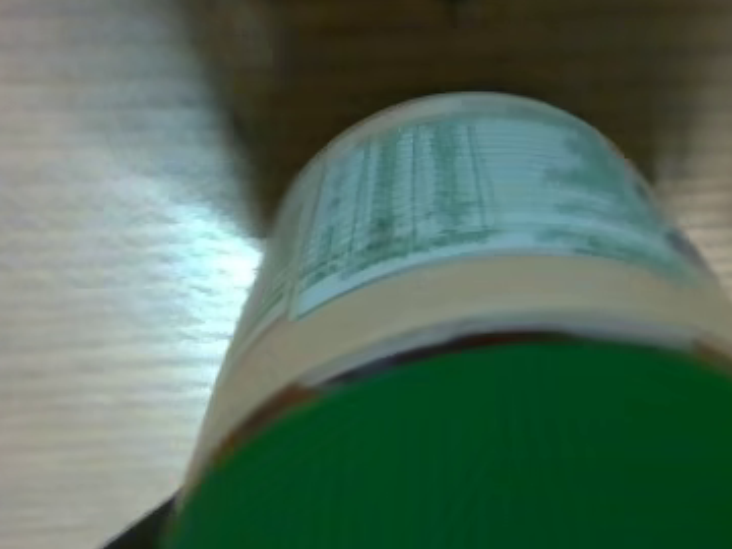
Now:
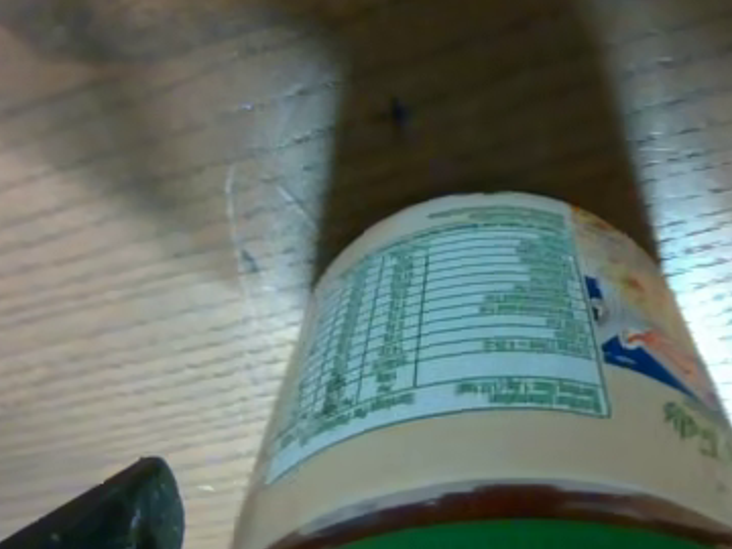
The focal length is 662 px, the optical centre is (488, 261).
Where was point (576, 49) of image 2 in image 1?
out of view
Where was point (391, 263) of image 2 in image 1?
[436, 135]
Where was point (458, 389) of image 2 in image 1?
[552, 236]
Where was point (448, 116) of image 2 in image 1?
[504, 9]
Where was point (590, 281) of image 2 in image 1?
[646, 185]
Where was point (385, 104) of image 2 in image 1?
out of view
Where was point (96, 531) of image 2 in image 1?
on the gripper
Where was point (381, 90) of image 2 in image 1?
out of view
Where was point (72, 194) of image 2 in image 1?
out of view
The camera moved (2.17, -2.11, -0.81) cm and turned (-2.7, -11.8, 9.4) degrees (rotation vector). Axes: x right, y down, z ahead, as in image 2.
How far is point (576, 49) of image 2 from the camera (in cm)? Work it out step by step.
Match in image 1: out of view, so can't triangulate
Depth by eye ≈ 9.7 cm
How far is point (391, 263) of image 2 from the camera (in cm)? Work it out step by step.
Match in image 1: (436, 135)
Lens distortion: small
Without the rotation = (436, 135) rotated by (2.7, 11.8, -9.4) degrees = (550, 101)
Disparity in y = 101 - 263 = -162 px
Pixels from centre = 101 - 261 = -160 px
Depth = (focal length * move down - pixels from centre * move ahead) / disparity = (662 * (-2.11) - (-160) * (-0.81)) / (-162) = (-1396.82 - 129.6) / (-162) = -1526.42 / (-162) = 9.4 cm
